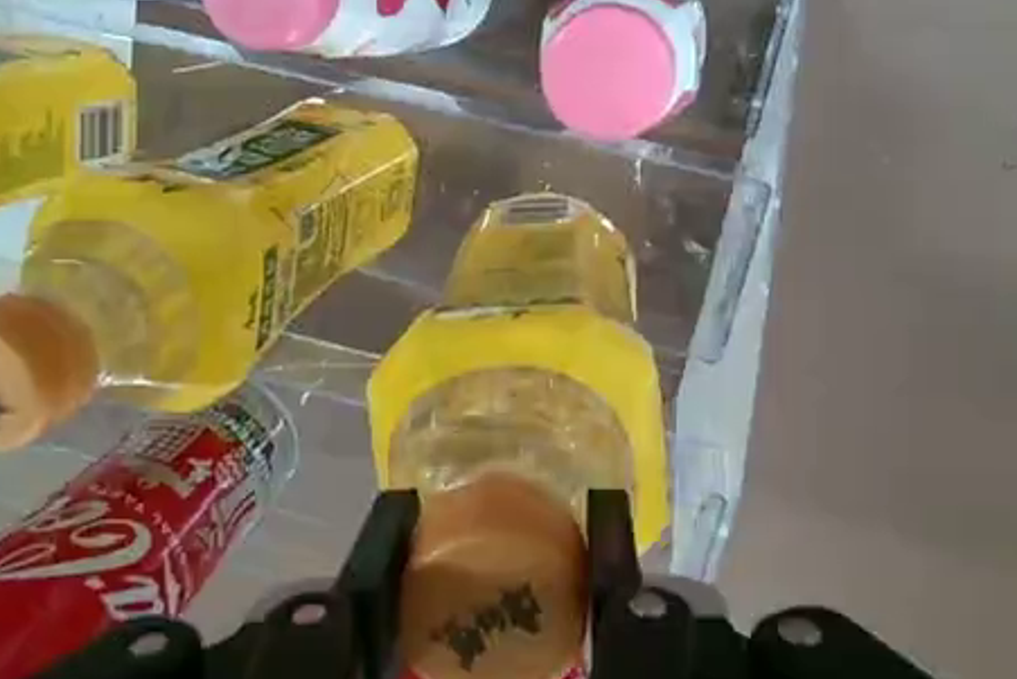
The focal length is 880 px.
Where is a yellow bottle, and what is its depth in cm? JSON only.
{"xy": [163, 271], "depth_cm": 21.0}
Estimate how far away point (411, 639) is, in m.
0.131
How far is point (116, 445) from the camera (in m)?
0.272
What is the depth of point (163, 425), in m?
0.277
